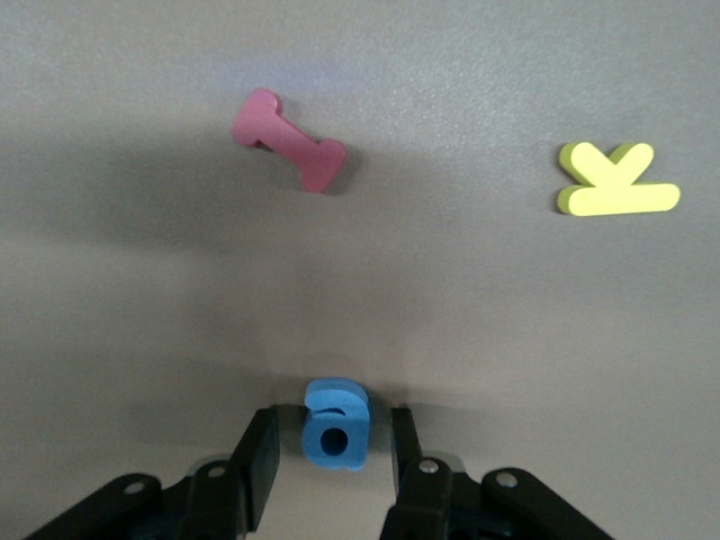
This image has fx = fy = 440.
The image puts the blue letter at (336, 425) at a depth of 14.6 cm.
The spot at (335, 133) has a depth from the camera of 12.7 cm.
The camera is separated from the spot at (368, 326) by 14.4 cm.
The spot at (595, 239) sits 13.6 cm from the camera.
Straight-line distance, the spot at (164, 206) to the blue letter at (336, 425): 9.0 cm.
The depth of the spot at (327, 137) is 12.7 cm.
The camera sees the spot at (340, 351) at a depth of 14.7 cm.
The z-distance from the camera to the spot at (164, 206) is 13.3 cm.
